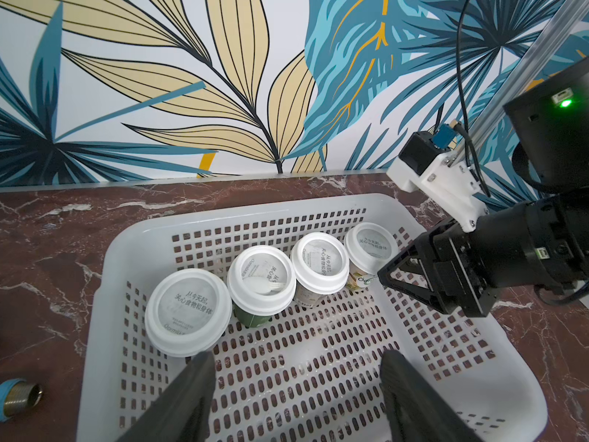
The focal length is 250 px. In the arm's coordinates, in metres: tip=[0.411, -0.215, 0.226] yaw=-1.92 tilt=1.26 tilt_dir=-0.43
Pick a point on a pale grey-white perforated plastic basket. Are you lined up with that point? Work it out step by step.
Pale grey-white perforated plastic basket: pixel (298, 389)
Spot straight below the gripper: (241, 432)
Gap right in the picture: about 0.056 m
Gap up in the picture: about 0.036 m
Picture right, in the arm's axes = (cos(yaw), sin(yaw)) = (cos(-1.92), sin(-1.92)) = (-0.342, -0.940)
Picture up, in the arm's axes = (-sin(yaw), cos(yaw)) = (0.940, -0.342)
Move = gap right * picture right + gap up * picture up = 0.056 * (-0.342, -0.940) + 0.036 * (0.940, -0.342) = (0.015, -0.065) m
Target = tip + move = (0.411, -0.215) + (0.015, -0.065) = (0.426, -0.280) m
Length of the move = sqrt(0.015^2 + (-0.065)^2) = 0.067 m
Lined up (within 0.02 m)? 0.067 >= 0.02, so no
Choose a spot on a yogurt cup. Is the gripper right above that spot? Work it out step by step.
Yogurt cup: pixel (318, 255)
Spot straight below the gripper: (241, 432)
Gap right in the picture: about 0.060 m
Gap up in the picture: about 0.151 m
Picture right, in the arm's axes = (cos(yaw), sin(yaw)) = (cos(-1.92), sin(-1.92)) = (-0.342, -0.940)
Picture up, in the arm's axes = (-sin(yaw), cos(yaw)) = (0.940, -0.342)
Move = gap right * picture right + gap up * picture up = 0.060 * (-0.342, -0.940) + 0.151 * (0.940, -0.342) = (0.121, -0.108) m
Target = tip + move = (0.411, -0.215) + (0.121, -0.108) = (0.532, -0.323) m
Length of the move = sqrt(0.121^2 + (-0.108)^2) = 0.162 m
Lined up (within 0.02 m)? 0.162 >= 0.02, so no
